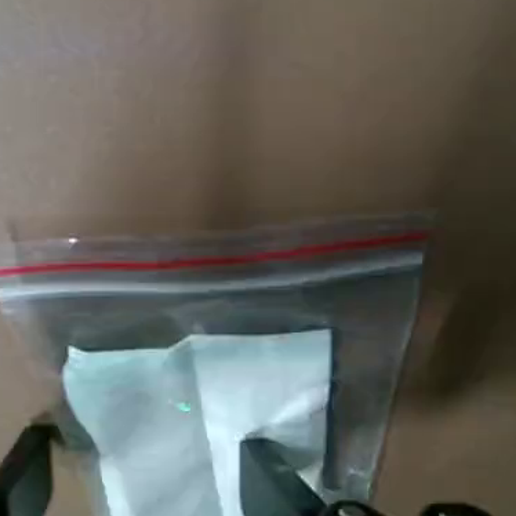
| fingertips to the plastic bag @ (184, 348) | 4.9 centimeters. |
